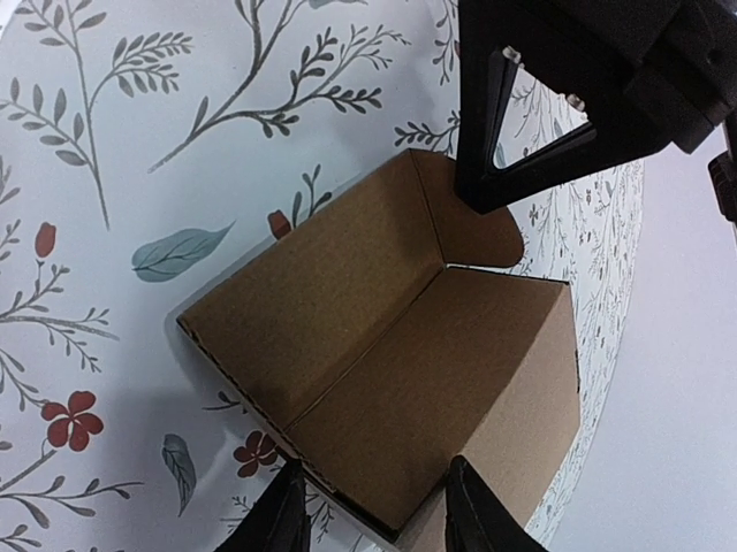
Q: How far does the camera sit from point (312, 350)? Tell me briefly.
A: Around 12.7 cm.
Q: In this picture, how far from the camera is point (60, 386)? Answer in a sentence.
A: Its depth is about 7.8 cm.
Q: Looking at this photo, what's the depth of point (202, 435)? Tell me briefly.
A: Somewhere near 10.8 cm.
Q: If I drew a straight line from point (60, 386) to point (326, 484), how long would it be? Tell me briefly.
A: Just about 8.0 cm.
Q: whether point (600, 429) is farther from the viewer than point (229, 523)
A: Yes
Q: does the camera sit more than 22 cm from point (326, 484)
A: No
